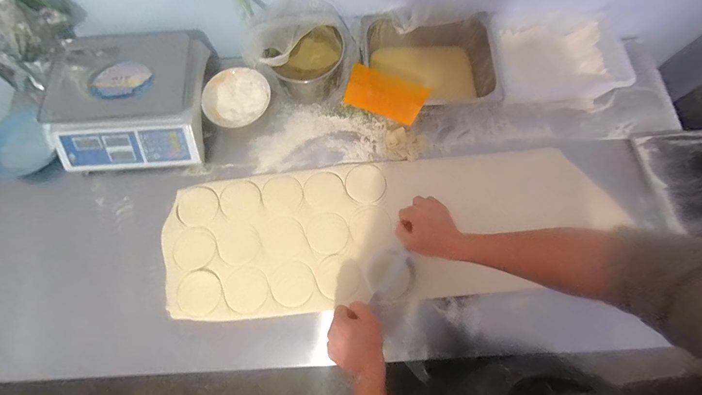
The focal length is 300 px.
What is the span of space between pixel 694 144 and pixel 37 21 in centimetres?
163.4

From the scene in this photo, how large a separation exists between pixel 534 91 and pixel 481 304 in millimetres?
580

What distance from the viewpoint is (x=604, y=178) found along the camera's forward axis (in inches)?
29.41

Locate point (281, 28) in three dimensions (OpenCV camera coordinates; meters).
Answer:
(-0.155, -0.379, 0.678)

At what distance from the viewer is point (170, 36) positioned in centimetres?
75.0

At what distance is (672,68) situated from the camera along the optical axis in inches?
34.41

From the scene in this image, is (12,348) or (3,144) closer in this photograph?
(12,348)

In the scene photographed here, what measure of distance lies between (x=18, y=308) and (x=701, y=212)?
5.270 feet

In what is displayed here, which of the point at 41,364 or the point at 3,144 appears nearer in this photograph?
the point at 41,364

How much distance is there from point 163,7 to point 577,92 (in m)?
1.098

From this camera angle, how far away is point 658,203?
0.715 metres

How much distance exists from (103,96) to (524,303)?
107.0 centimetres

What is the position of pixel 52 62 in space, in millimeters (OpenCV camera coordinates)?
(-774, -350, 782)

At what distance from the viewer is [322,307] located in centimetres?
66.2

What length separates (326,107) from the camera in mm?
817

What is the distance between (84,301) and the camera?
27.94 inches

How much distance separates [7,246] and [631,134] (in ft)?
5.252

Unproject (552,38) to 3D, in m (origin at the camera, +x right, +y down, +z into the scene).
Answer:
(0.539, -0.424, 0.806)

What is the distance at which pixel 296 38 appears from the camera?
704 millimetres

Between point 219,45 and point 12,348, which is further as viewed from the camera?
point 219,45

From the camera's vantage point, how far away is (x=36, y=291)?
0.701 meters
